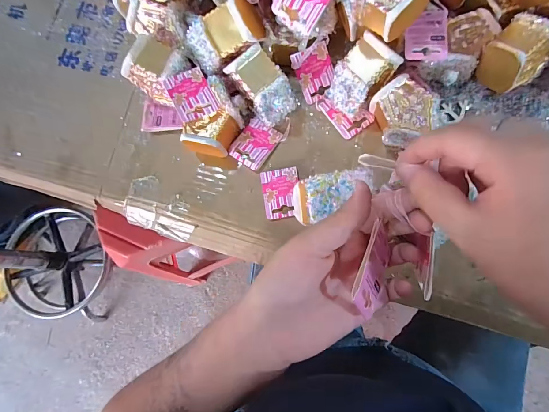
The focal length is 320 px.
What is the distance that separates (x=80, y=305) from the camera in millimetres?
1054

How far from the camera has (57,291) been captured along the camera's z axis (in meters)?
1.209

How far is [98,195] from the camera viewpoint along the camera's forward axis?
0.456 metres

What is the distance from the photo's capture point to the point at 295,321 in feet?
0.695

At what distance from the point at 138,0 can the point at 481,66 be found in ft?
1.323

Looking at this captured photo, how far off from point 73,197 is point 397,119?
16.74 inches

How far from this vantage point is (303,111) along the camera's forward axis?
1.378 ft

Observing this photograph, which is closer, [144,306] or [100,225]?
[100,225]

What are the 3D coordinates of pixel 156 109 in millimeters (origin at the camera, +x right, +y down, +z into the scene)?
(-150, -124, 446)

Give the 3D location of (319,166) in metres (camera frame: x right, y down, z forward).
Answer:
(0.057, -0.048, 0.402)

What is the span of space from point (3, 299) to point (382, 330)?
132.0 cm

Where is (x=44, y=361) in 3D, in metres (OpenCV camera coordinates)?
(-0.792, 0.543, 1.173)

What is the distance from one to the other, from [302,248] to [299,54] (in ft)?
0.918

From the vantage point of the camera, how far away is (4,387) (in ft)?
3.882

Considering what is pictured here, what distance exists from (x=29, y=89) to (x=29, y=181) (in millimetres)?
134

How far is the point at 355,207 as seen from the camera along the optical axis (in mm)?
199

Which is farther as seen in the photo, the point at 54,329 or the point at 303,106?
the point at 54,329

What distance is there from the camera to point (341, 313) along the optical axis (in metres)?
0.224

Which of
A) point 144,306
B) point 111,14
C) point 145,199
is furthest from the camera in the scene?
point 144,306

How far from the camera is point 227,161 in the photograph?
16.43 inches

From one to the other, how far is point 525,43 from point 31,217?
4.268 ft

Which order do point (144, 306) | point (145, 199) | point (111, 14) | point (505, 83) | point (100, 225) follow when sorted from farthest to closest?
point (144, 306)
point (100, 225)
point (111, 14)
point (145, 199)
point (505, 83)

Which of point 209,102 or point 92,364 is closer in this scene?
point 209,102
